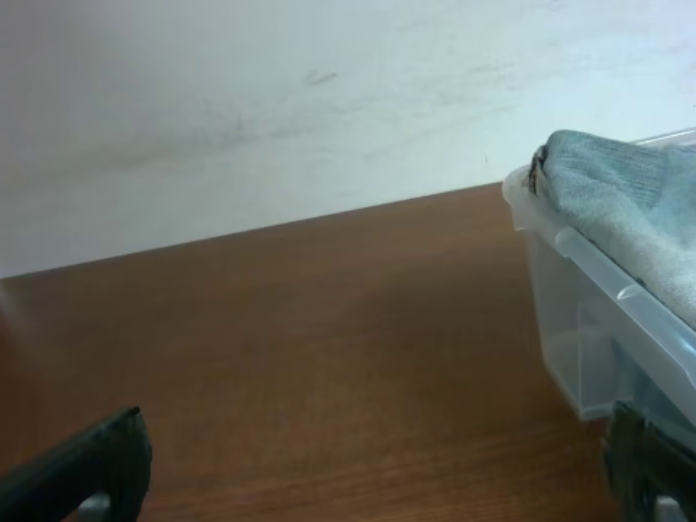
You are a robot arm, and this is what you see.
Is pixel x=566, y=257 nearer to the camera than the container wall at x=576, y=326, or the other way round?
pixel x=566, y=257
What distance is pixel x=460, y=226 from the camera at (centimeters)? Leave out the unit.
52.9
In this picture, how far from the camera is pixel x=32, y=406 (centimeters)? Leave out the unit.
42.2
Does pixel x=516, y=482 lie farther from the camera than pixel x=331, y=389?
Nope
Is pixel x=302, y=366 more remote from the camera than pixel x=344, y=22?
Nope
